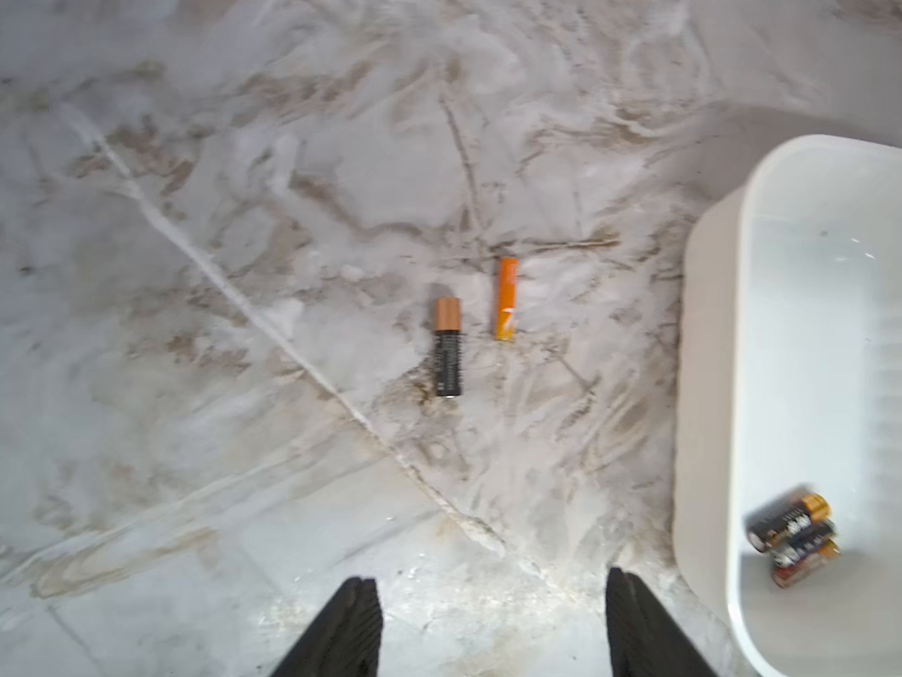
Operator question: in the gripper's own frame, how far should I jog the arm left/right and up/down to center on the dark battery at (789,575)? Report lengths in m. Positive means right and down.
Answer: (0.174, 0.150)
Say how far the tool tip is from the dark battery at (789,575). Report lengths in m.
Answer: 0.259
